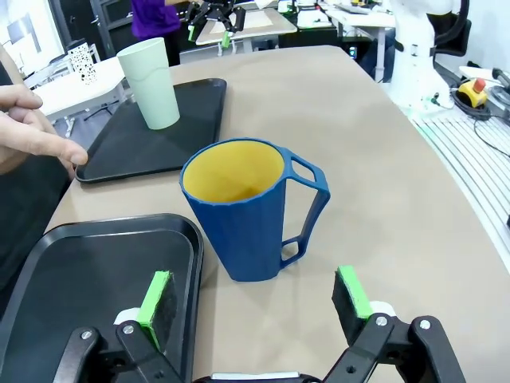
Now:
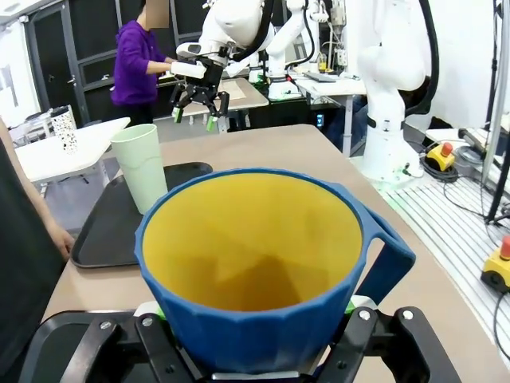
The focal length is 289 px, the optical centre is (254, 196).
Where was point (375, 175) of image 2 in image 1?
[403, 101]
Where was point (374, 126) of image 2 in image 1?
[401, 50]
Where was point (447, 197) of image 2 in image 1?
[477, 134]
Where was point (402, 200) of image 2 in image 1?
[430, 130]
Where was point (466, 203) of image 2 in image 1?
[497, 143]
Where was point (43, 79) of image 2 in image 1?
[65, 21]
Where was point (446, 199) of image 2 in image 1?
[476, 136]
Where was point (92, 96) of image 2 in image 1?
[117, 34]
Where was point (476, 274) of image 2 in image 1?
[502, 217]
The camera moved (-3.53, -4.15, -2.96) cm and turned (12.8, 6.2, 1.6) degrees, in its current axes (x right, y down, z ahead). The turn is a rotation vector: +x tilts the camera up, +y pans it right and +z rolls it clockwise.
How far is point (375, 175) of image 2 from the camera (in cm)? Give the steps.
Match in image 1: (403, 101)
Lens distortion: too large to triangulate
Depth by eye: about 79.9 cm
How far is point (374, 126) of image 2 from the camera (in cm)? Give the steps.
Match in image 1: (401, 50)
Lens distortion: too large to triangulate
Depth by eye: about 75.8 cm
